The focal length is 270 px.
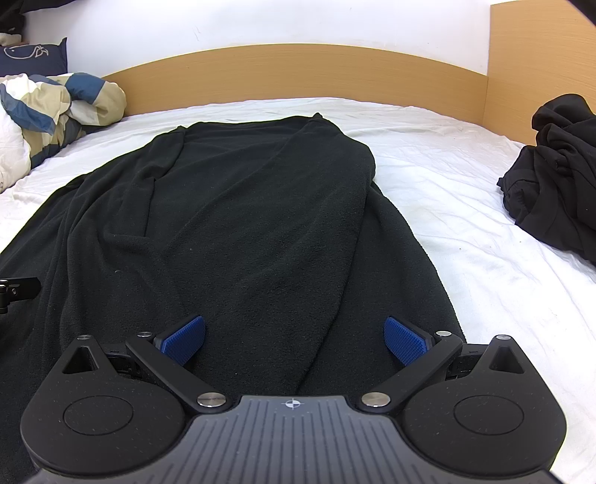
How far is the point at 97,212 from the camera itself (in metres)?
0.23

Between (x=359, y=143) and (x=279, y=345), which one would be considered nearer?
(x=279, y=345)

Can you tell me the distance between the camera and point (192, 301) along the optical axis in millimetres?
145

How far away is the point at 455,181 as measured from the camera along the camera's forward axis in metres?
0.33

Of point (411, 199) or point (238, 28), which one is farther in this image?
point (238, 28)

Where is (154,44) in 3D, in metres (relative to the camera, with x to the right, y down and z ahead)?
(-0.562, -0.819, 0.767)

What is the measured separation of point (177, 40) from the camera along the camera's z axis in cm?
76.4

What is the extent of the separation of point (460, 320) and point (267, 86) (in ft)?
3.19

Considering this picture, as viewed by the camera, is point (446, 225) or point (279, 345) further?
point (446, 225)

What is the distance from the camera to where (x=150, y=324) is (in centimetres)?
12.5

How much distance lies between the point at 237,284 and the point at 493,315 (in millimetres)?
166

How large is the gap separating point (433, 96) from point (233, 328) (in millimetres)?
1079

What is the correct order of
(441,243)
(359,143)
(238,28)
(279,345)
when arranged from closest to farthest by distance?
(279,345) → (441,243) → (359,143) → (238,28)

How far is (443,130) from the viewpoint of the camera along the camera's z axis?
0.61m

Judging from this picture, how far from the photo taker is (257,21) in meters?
0.73

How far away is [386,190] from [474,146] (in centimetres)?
45.0

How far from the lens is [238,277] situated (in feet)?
0.52

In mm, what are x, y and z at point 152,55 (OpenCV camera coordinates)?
(-575, -783, 793)

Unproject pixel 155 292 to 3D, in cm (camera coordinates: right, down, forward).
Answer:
(-8.3, 2.5, 14.9)

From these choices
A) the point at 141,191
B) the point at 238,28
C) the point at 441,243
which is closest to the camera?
the point at 441,243

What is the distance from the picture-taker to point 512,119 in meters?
0.67

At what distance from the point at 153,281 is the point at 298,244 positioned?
0.309ft

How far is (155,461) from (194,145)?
0.46m
